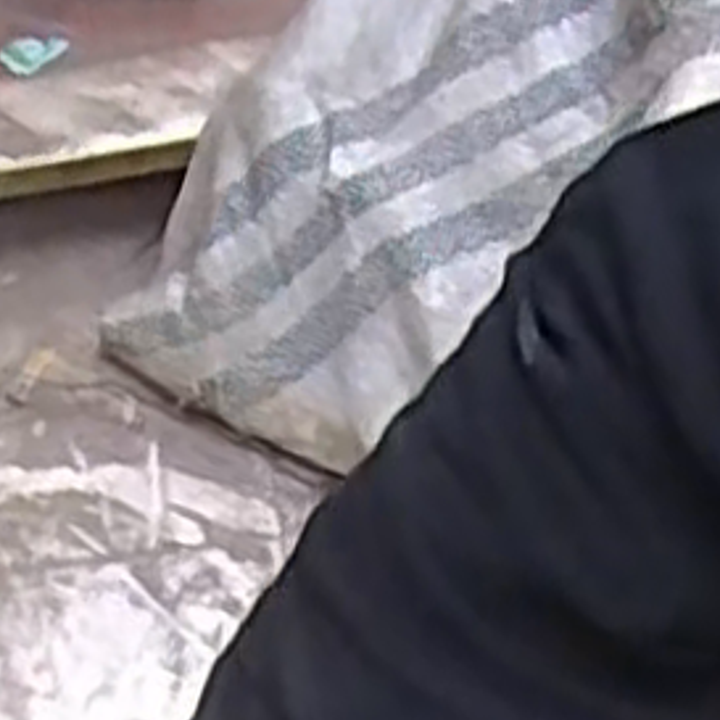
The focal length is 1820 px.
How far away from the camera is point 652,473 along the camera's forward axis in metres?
0.327

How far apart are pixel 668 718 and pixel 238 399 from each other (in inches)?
17.79

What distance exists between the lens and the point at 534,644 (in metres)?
0.340

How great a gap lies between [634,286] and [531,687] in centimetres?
7.6

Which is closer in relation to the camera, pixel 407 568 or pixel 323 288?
pixel 407 568

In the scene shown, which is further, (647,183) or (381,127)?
(381,127)

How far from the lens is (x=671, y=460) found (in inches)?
12.82

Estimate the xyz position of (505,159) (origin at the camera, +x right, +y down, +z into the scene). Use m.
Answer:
(0.058, -0.081, 0.737)

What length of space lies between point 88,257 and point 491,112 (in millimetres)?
214

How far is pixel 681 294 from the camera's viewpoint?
0.328 meters

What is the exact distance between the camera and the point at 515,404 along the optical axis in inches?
13.46

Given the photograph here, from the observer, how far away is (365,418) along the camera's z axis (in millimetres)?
757

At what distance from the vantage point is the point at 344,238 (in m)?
0.742

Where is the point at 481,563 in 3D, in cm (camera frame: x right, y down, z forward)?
(2.2, 3.6, 33.9)

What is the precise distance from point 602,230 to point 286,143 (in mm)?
425

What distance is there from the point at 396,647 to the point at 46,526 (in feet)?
1.484

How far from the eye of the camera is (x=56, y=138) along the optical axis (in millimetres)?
796

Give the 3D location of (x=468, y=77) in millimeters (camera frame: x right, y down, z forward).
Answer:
(44, -115, 745)

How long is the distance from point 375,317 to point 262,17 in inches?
7.05

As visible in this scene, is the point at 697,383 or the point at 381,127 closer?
the point at 697,383

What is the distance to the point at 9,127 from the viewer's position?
2.624 ft
